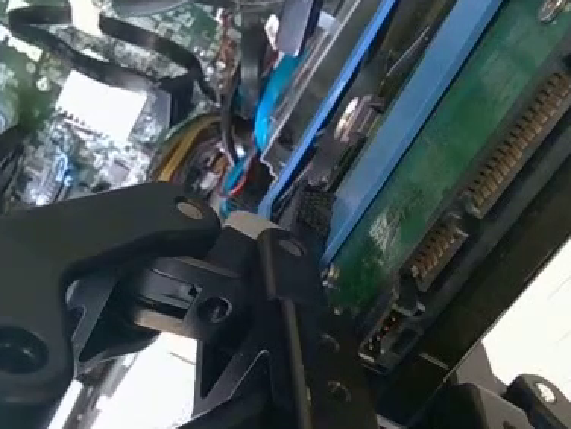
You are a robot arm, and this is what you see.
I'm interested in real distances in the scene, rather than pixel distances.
Q1. Kindly provide the distance between point (5, 256) and point (422, 108).
A1. 7.9 centimeters.

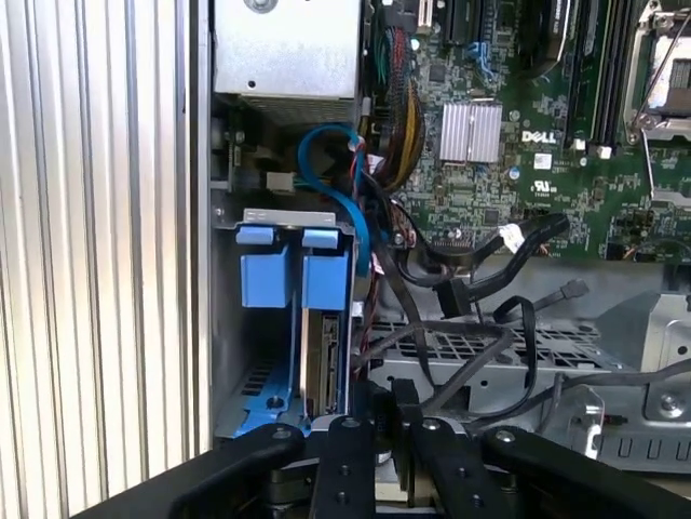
Q2. Kindly provide the distance between point (73, 131) and point (91, 456).
A2. 29.6 centimeters.

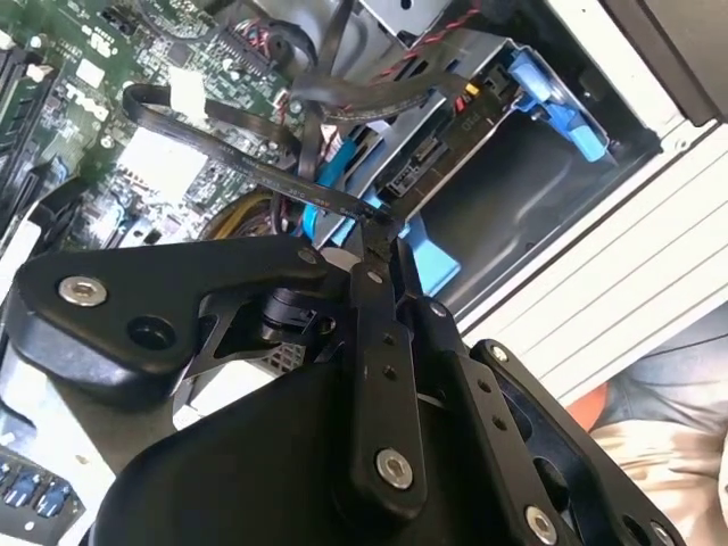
Q3. Kindly provide the distance between point (726, 412) and point (565, 447).
A3. 77.0 centimeters.

